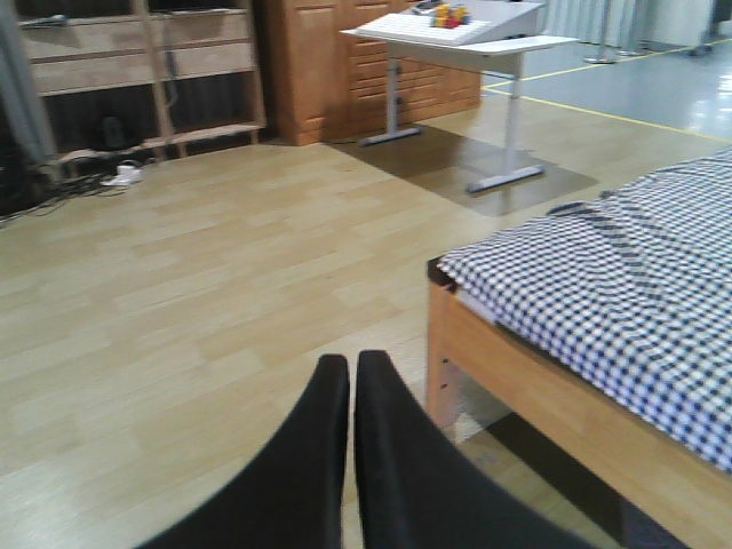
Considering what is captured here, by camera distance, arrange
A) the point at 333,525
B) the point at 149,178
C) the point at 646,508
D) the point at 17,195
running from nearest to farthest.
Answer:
the point at 333,525 < the point at 646,508 < the point at 17,195 < the point at 149,178

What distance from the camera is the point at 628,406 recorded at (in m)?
0.856

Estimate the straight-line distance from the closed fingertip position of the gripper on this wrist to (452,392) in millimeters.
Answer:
1255

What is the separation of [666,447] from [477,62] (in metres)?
2.165

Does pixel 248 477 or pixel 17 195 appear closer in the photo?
pixel 248 477

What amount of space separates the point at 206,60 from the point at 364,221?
1.473m

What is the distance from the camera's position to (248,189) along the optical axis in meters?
2.868

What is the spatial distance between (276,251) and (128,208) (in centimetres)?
89.5

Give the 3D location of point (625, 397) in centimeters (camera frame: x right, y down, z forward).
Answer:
(40.5, 22.0, 85.6)

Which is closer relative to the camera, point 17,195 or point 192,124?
point 17,195

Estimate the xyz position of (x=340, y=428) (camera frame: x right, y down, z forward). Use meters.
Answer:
(-0.002, 0.027, 0.086)

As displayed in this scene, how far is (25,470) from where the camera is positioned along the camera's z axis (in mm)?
1295

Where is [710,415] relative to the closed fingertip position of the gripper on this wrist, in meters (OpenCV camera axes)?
(0.466, 0.187, 0.628)

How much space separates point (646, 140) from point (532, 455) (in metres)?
2.768

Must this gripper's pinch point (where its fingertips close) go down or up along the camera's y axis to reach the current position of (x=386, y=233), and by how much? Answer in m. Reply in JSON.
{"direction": "up", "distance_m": 0.099}

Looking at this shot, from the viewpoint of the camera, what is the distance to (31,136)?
3.163 metres

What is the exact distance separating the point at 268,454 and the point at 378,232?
2.295 metres

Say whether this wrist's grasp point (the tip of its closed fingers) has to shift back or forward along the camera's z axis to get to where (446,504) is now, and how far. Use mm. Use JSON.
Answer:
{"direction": "back", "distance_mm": 54}

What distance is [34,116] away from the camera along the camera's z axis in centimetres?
304.0

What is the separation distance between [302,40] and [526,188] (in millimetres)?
1526

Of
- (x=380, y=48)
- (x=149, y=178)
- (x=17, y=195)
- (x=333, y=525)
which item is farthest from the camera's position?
(x=380, y=48)

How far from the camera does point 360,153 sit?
10.983 ft

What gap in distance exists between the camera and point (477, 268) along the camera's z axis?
3.554 ft

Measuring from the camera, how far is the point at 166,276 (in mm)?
2082

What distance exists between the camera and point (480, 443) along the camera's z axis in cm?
132.7

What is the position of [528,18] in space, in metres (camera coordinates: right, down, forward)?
(0.811, -1.081, 2.659)

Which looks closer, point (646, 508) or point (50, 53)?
point (646, 508)
